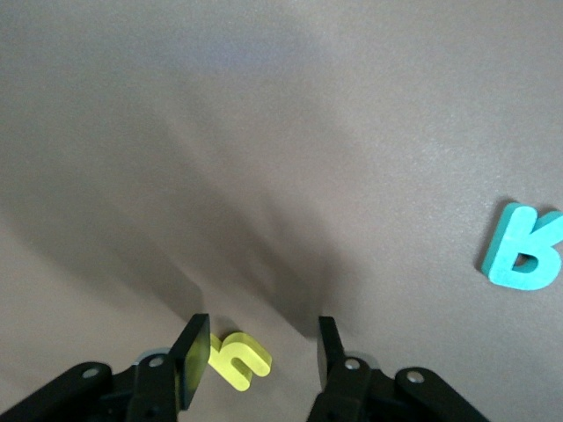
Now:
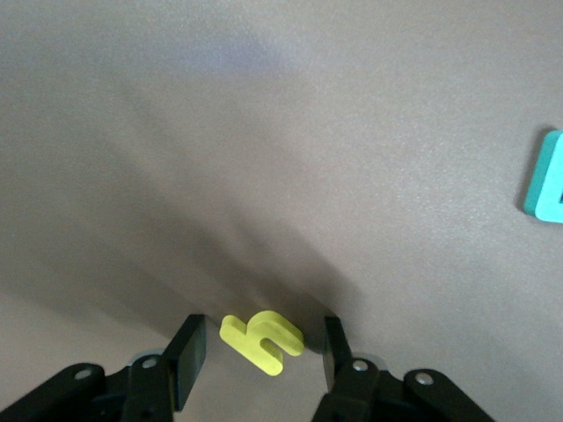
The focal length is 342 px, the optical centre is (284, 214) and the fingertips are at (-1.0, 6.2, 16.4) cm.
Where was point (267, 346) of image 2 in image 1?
[237, 364]
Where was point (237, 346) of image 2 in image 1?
[211, 362]
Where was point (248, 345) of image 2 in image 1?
[220, 362]
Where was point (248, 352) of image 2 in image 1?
[220, 367]
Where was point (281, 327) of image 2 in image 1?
[250, 349]
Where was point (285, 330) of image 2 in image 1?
[254, 352]
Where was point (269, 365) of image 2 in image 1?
[238, 381]
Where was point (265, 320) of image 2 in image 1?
[237, 342]
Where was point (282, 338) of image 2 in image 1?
[251, 359]
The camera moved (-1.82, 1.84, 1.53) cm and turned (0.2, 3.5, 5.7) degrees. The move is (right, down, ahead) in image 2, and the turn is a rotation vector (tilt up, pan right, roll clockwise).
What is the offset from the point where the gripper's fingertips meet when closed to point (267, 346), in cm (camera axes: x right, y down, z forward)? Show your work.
In image 1: (237, 364)
Lens distortion: small
With the camera's turn undone = (237, 364) rotated by (-0.2, -3.5, -5.7) degrees = (231, 372)
Parallax in x = 231 - 267 = -36 px
Pixels from centre = 231 - 284 = -53 px
Depth = (focal length * move right - pixels from centre * move ahead) / parallax = (342 * (-1.82) - (-53) * 1.53) / (-36) = (-622.44 - (-81.09)) / (-36) = -541.35 / (-36) = 15.0 cm
Right of the camera = (x - centre x) * depth / focal length = (267 - 284) * 15.0 / 342 = -0.7 cm
Down from the camera = (y - centre y) * depth / focal length = (346 - 214) * 15.0 / 342 = 5.8 cm
From the fingertips = (right, down, depth) - fingertips = (-0.7, 5.8, 15.0) - (-1.0, 6.2, 16.4) = (0.3, -0.4, -1.4) cm
Would closing now pinch that exact spot? yes
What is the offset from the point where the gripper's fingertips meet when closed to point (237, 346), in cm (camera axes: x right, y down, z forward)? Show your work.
In image 1: (211, 362)
Lens distortion: small
With the camera's turn undone = (211, 362) rotated by (-0.2, -3.5, -5.7) degrees = (204, 373)
Parallax in x = 204 - 237 = -33 px
Pixels from centre = 204 - 284 = -80 px
Depth = (focal length * move right - pixels from centre * move ahead) / parallax = (342 * (-1.82) - (-80) * 1.53) / (-33) = (-622.44 - (-122.4)) / (-33) = -500.04 / (-33) = 15.2 cm
Right of the camera = (x - centre x) * depth / focal length = (237 - 284) * 15.2 / 342 = -2.1 cm
Down from the camera = (y - centre y) * depth / focal length = (346 - 214) * 15.2 / 342 = 5.9 cm
From the fingertips = (right, down, depth) - fingertips = (-2.1, 5.9, 15.2) - (-1.0, 6.2, 16.4) = (-1.1, -0.3, -1.2) cm
Would closing now pinch that exact spot? yes
